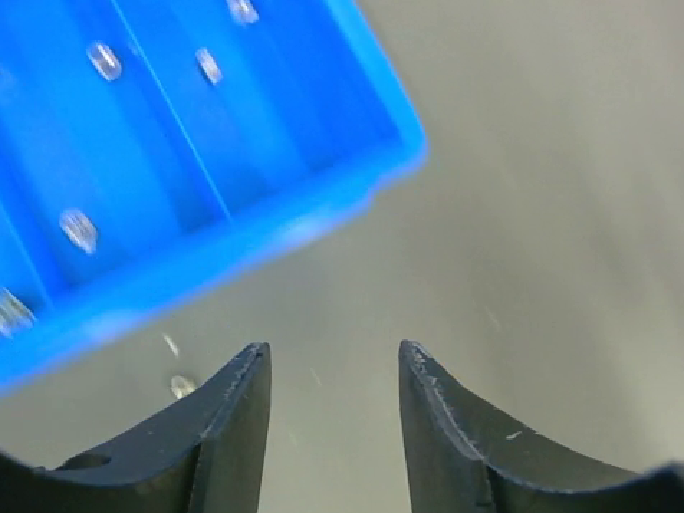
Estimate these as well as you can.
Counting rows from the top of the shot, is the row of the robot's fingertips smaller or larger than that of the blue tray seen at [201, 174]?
larger

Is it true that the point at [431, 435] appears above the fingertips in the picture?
no

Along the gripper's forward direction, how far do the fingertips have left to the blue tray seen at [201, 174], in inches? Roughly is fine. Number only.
6

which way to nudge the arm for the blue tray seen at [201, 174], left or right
left

